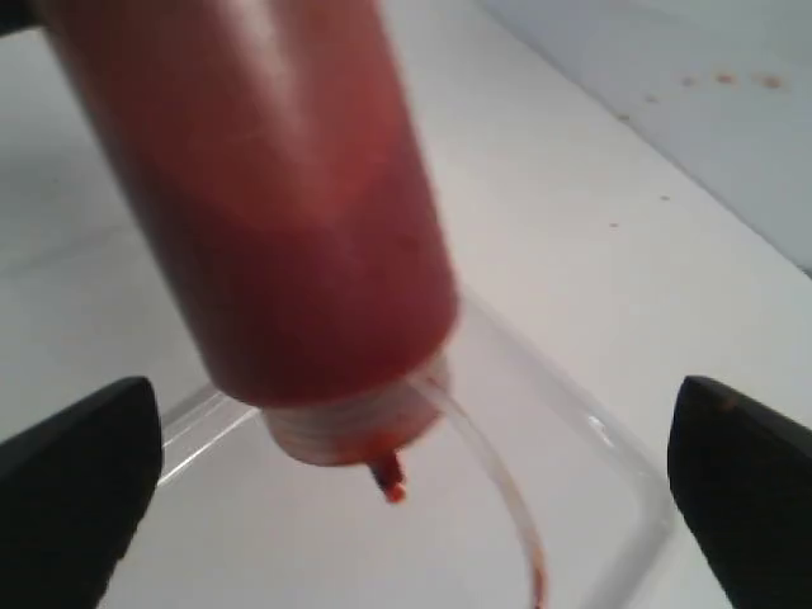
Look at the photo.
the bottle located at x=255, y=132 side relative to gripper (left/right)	left
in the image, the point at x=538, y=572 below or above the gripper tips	below
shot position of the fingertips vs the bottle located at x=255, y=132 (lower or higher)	lower
